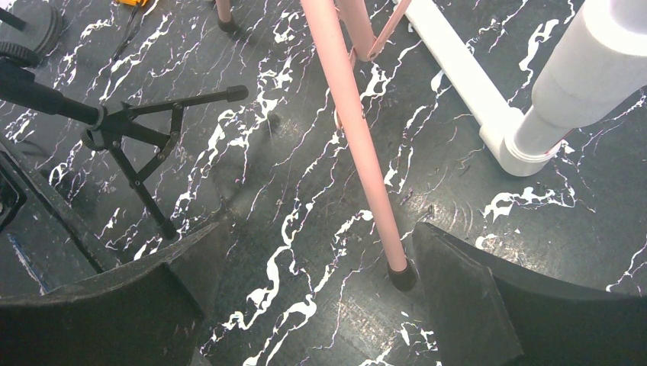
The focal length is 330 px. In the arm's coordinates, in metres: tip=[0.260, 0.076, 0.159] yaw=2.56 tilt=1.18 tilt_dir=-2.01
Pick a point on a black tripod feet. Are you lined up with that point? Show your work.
Black tripod feet: pixel (403, 278)
Going straight down, the gripper lands at: (374, 253)
Gap right in the picture: about 0.024 m
Gap up in the picture: about -0.022 m
Picture right, in the arm's axes = (cos(yaw), sin(yaw)) = (cos(2.56), sin(2.56)) = (-0.836, 0.549)
Picture up, in the arm's axes = (-sin(yaw), cos(yaw)) = (-0.549, -0.836)
Move = gap right * picture right + gap up * picture up = 0.024 * (-0.836, 0.549) + (-0.022) * (-0.549, -0.836) = (-0.008, 0.032) m
New position = tip + move = (0.260, 0.076) + (-0.008, 0.032) = (0.252, 0.108) m
Distance to move = sqrt((-0.008)^2 + 0.032^2) = 0.033 m
Lined up (within 0.02 m)? 0.033 >= 0.02, so no
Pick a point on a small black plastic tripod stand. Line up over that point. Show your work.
Small black plastic tripod stand: pixel (108, 118)
Going straight down, the gripper lands at: (374, 253)
Gap right in the picture: about -0.189 m
Gap up in the picture: about 0.104 m
Picture right, in the arm's axes = (cos(yaw), sin(yaw)) = (cos(2.56), sin(2.56)) = (-0.836, 0.549)
Picture up, in the arm's axes = (-sin(yaw), cos(yaw)) = (-0.549, -0.836)
Move = gap right * picture right + gap up * picture up = -0.189 * (-0.836, 0.549) + 0.104 * (-0.549, -0.836) = (0.101, -0.191) m
New position = tip + move = (0.260, 0.076) + (0.101, -0.191) = (0.361, -0.115) m
Distance to move = sqrt(0.101^2 + (-0.191)^2) = 0.216 m
Lined up to begin with (within 0.02 m)? 0.216 >= 0.02, so no
